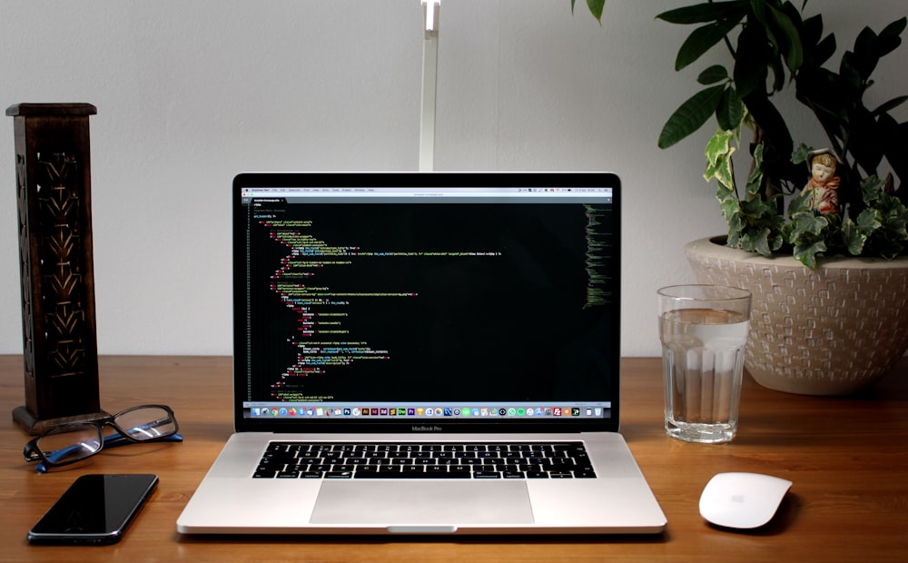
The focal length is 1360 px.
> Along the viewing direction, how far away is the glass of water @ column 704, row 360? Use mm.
1185
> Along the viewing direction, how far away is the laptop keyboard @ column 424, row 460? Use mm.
1122
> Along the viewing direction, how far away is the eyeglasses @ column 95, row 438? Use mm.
1186
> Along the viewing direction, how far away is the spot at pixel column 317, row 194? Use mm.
1183
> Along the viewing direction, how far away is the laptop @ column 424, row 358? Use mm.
1187
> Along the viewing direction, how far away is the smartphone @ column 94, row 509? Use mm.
1044
